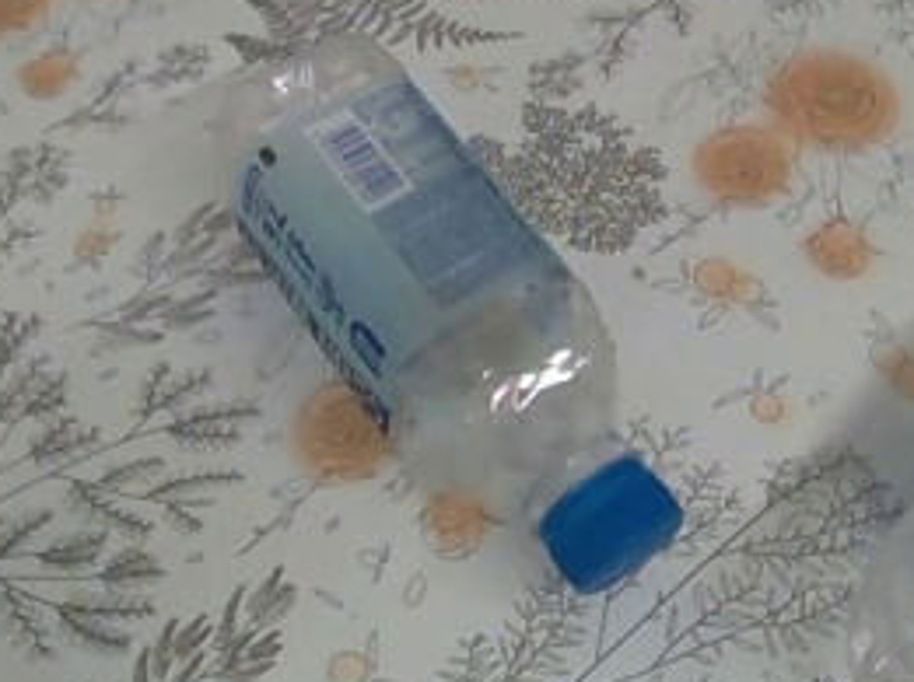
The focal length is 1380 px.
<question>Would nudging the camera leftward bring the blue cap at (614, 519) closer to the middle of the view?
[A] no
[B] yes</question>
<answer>[A] no</answer>
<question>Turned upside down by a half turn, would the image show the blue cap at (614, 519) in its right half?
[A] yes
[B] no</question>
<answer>[B] no</answer>
